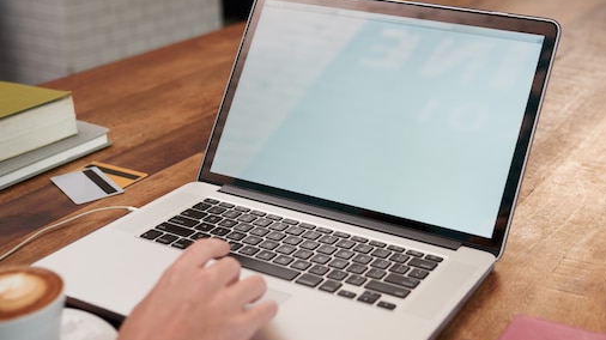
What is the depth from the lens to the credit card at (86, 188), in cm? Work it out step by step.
Edge pixels: (50, 179), (123, 191)
Physical size across the view ≈ 9.5 cm
Size in the image = √((123 − 50)² + (191 − 179)²) = 74 px
Focal length ≈ 790 px
Distance = focal length × physical size ÷ size in the image = 790 × 9.5 ÷ 74 = 101.4 cm
